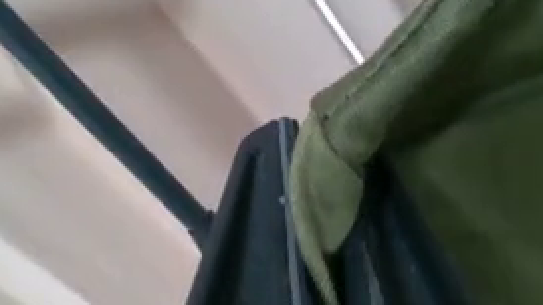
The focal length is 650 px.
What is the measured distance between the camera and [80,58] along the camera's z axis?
54.1 centimetres

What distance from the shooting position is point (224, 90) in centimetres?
63.8

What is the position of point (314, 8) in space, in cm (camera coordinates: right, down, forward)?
(3.3, -12.1, 53.8)

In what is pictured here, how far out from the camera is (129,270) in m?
0.71

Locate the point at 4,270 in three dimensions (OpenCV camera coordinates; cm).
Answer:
(-30.4, 13.2, 70.9)

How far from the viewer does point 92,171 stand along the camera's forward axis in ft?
2.12

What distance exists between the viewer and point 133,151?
407 millimetres

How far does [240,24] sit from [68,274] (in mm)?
335

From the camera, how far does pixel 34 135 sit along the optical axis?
609 mm

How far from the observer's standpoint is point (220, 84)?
0.63 m

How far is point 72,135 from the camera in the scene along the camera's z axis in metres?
0.62

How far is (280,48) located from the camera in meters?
0.58

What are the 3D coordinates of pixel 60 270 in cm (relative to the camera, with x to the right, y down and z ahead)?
(-23.1, 12.7, 68.3)
